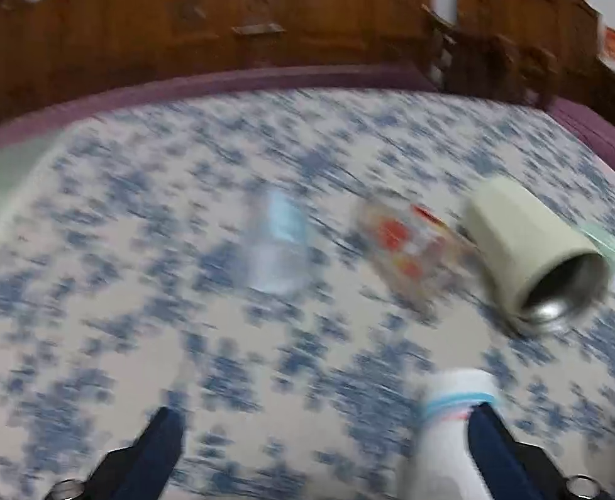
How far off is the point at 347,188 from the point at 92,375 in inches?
12.41

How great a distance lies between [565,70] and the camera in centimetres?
122.7

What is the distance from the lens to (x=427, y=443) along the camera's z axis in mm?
172

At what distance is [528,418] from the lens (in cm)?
21.9

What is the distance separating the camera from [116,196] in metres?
0.425

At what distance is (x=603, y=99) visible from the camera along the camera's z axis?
1196 mm

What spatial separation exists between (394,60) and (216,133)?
95.4cm

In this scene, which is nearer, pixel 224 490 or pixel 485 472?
pixel 485 472

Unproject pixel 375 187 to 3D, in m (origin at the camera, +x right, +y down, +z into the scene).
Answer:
(0.075, -0.072, 0.429)

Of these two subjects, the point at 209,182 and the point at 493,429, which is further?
the point at 209,182

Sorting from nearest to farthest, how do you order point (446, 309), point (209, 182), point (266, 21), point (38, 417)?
point (38, 417)
point (446, 309)
point (209, 182)
point (266, 21)

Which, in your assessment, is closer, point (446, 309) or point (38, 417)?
point (38, 417)

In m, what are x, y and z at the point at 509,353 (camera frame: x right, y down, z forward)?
(0.156, 0.076, 0.262)

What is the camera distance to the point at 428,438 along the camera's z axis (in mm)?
175

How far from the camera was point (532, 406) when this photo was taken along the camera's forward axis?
226 millimetres

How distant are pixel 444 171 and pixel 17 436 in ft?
1.733

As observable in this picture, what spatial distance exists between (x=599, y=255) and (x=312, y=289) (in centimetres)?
22.8

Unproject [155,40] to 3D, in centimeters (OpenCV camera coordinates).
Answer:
(-52.4, -74.0, 112.7)

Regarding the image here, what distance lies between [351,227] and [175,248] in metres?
0.169

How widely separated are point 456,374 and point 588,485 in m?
0.142

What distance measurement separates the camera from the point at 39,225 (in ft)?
1.280

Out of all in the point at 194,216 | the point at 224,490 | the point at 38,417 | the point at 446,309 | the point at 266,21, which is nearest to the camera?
the point at 224,490

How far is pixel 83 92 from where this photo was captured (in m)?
1.163
